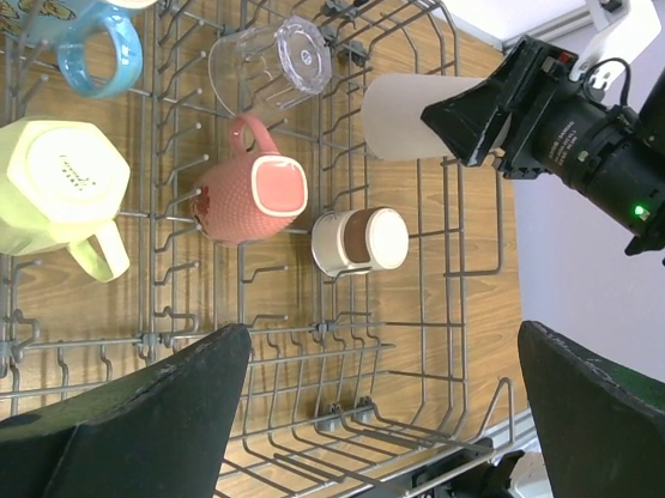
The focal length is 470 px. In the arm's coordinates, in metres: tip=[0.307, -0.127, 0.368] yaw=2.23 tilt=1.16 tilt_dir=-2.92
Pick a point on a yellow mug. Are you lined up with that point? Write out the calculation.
Yellow mug: at (54, 182)
Spot straight below the gripper: (102, 323)
Error right in the picture ≈ -0.061 m
Error up in the picture ≈ 0.079 m
Picture right, in the arm's axes = (cos(yaw), sin(yaw)) = (cos(2.23), sin(2.23)) = (-0.612, 0.790)
Picture up, in the arm's axes = (-sin(yaw), cos(yaw)) = (-0.790, -0.612)
Move = error right × picture right + error up × picture up = -0.061 × (-0.612, 0.790) + 0.079 × (-0.790, -0.612) = (-0.025, -0.097) m
New position = tip + move = (0.307, -0.127) + (-0.025, -0.097) = (0.282, -0.224) m
Distance to move = √((-0.025)² + (-0.097)²) = 0.100 m
Lined up (within 0.02 m)? 0.100 ≥ 0.02, so no
